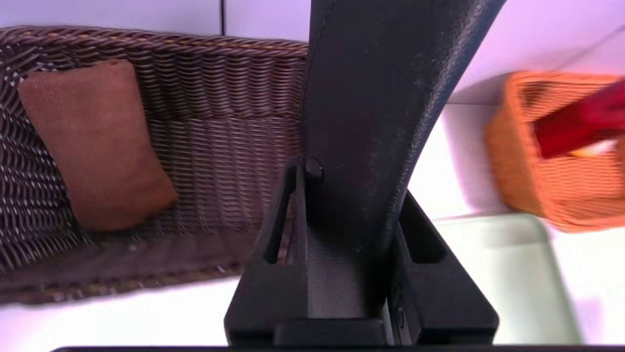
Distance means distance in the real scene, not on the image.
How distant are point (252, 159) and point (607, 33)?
0.407m

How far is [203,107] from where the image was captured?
33.7cm

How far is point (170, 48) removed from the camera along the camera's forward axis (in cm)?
26.1

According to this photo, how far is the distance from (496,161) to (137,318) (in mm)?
460

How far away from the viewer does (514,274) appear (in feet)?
1.312

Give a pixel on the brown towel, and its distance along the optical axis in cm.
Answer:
(94, 142), 23.5 cm

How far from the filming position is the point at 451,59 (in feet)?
0.209

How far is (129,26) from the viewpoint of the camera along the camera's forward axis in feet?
0.835

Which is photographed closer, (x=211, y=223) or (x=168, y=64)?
(x=168, y=64)

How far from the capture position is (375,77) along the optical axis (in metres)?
0.072

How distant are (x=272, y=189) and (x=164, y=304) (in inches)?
6.04

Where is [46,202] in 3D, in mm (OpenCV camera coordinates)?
(-225, 20, 263)

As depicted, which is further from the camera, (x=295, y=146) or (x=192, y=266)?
(x=295, y=146)

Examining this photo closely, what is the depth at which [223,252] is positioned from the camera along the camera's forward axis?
0.256m

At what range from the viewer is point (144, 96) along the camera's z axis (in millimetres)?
306

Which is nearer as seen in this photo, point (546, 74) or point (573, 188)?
point (546, 74)

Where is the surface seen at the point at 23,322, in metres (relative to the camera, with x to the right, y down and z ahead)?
(-0.247, 0.124, 0.268)

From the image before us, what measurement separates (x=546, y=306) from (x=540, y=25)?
0.336 metres
